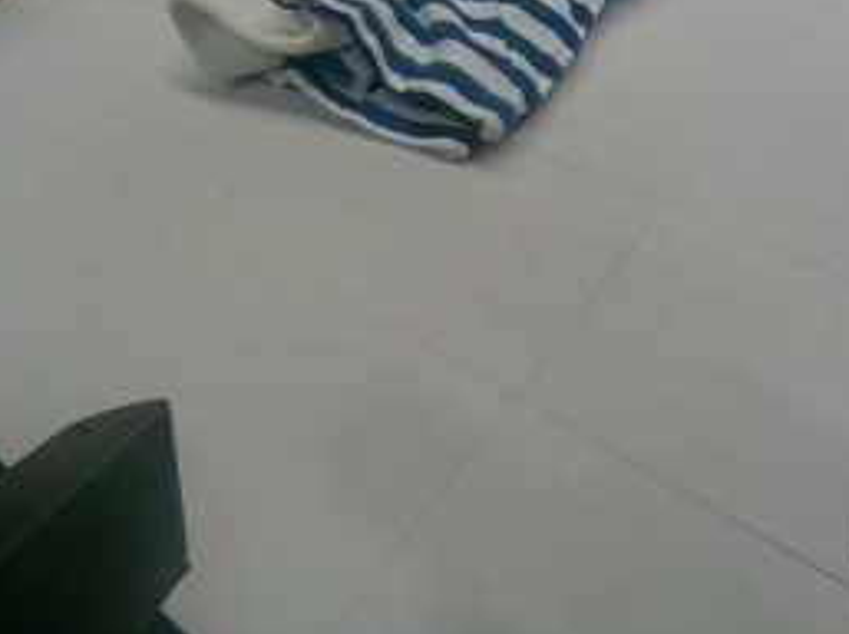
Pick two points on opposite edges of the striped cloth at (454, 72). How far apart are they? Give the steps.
True size ≈ 12.2 cm
Opposite edges: (269, 72), (559, 72)
Size in pixels = 559 - 269 = 290 px
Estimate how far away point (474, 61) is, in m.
0.269
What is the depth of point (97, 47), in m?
0.349
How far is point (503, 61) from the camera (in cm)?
27.4
